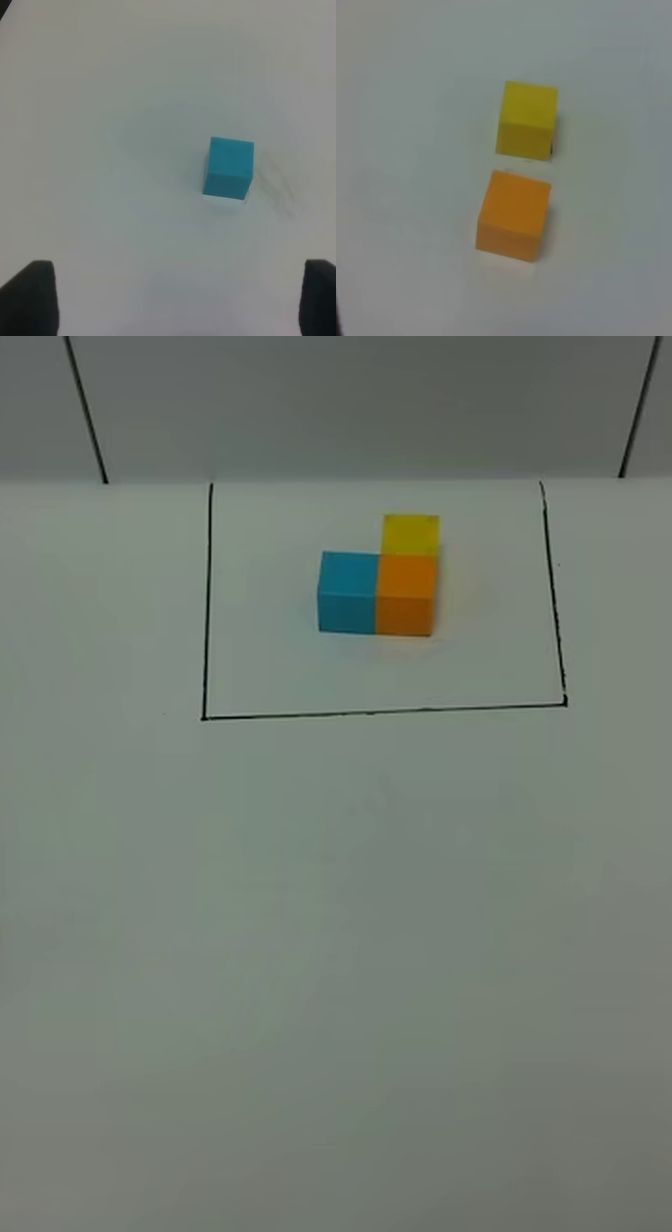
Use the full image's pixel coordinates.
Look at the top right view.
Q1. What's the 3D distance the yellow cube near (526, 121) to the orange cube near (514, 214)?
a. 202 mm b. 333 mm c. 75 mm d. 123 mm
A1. c

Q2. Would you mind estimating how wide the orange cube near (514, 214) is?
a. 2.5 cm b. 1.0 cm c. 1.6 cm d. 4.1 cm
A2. d

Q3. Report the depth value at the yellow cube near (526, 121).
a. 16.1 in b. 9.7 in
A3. a

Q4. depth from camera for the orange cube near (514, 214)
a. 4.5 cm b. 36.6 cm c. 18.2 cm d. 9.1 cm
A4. b

